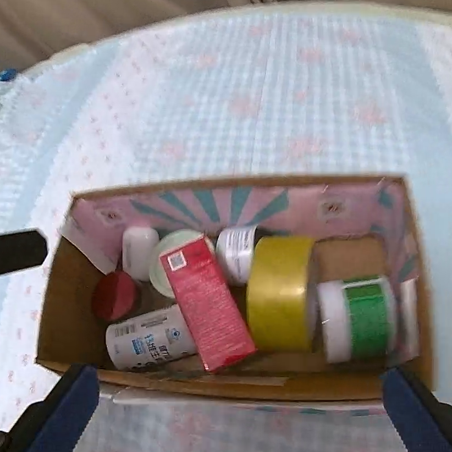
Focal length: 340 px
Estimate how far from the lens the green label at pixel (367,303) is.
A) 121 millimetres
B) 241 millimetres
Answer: B
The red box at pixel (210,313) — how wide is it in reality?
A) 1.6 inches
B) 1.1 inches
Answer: A
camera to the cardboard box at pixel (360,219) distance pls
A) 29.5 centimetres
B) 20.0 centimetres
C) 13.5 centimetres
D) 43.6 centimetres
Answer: A
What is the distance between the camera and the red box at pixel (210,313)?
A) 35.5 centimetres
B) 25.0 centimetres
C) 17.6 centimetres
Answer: B
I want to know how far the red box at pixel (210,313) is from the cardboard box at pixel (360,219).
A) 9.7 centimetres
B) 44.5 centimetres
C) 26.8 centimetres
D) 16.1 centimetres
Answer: D
